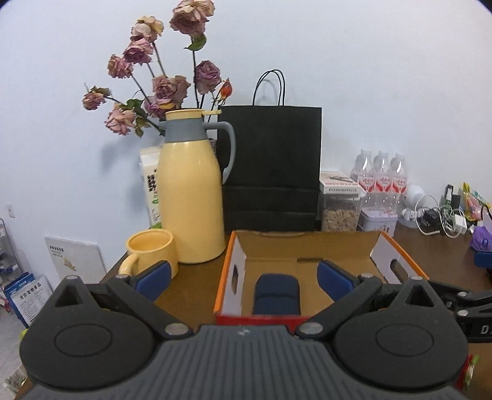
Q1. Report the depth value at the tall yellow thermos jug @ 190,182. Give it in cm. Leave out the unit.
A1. 42.3

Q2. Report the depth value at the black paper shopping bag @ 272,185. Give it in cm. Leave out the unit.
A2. 56.3

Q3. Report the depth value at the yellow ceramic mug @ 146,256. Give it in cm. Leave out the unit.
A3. 37.3

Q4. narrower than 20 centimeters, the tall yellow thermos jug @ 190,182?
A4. Yes

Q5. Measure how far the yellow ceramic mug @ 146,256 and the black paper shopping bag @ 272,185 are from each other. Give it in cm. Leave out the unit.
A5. 33.8

